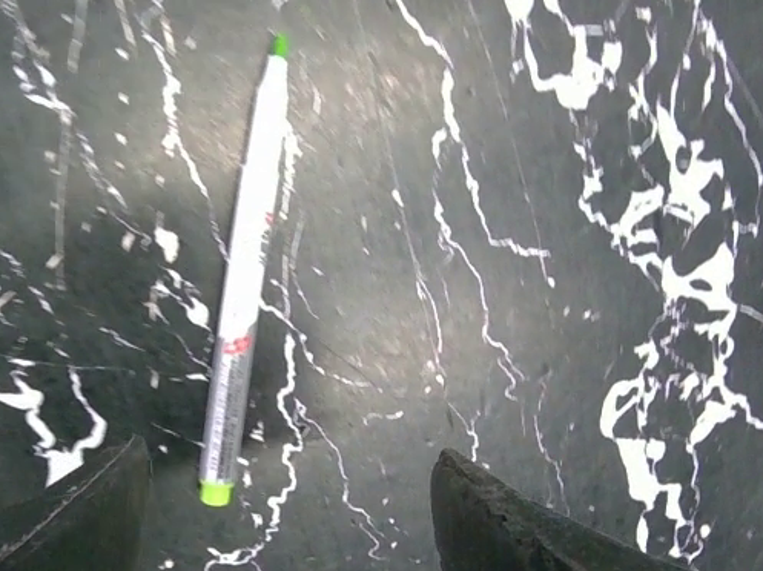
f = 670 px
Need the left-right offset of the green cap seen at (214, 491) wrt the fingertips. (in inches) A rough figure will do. Approximately 1in to the left.
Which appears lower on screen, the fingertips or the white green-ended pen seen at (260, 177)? In the picture, the fingertips appear lower than the white green-ended pen seen at (260, 177).
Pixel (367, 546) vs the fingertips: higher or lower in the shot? In the shot, pixel (367, 546) appears lower than the fingertips.
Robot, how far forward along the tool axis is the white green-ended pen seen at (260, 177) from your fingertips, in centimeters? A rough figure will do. The white green-ended pen seen at (260, 177) is 8cm ahead.
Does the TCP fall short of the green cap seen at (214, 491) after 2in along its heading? No
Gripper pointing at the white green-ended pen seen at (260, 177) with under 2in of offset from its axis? Yes
